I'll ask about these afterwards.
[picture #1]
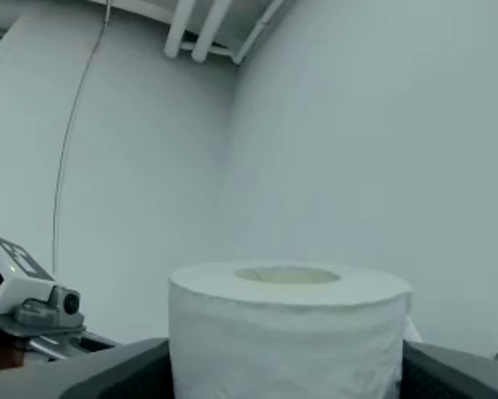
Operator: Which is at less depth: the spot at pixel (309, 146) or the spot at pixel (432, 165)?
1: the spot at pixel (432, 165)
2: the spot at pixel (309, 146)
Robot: 1: the spot at pixel (432, 165)
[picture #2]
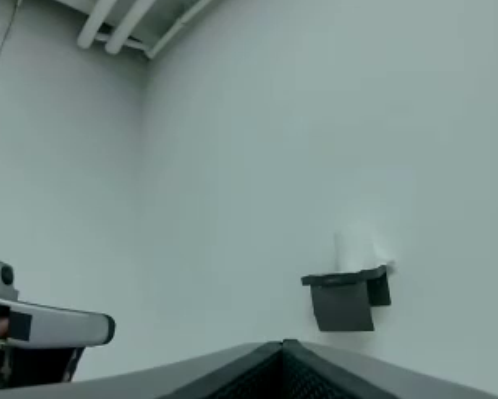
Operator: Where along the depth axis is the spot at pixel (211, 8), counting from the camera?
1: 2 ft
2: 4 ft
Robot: 2: 4 ft
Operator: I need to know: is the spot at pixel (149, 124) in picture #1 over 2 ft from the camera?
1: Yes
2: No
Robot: 1: Yes
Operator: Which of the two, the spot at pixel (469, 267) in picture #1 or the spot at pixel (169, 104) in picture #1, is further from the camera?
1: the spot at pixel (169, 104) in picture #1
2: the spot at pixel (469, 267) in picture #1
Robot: 1: the spot at pixel (169, 104) in picture #1
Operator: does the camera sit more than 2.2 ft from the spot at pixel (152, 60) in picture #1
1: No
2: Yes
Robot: 2: Yes
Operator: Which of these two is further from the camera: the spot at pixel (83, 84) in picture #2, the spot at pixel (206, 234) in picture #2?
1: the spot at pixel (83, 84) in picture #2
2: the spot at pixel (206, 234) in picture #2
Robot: 1: the spot at pixel (83, 84) in picture #2
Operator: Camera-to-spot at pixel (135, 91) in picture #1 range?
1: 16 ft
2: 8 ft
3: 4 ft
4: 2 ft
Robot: 3: 4 ft
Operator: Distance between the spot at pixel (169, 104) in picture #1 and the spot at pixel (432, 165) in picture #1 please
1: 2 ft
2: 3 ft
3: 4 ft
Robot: 3: 4 ft
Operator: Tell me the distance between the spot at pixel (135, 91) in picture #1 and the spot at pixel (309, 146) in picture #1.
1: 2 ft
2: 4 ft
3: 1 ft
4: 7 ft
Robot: 2: 4 ft
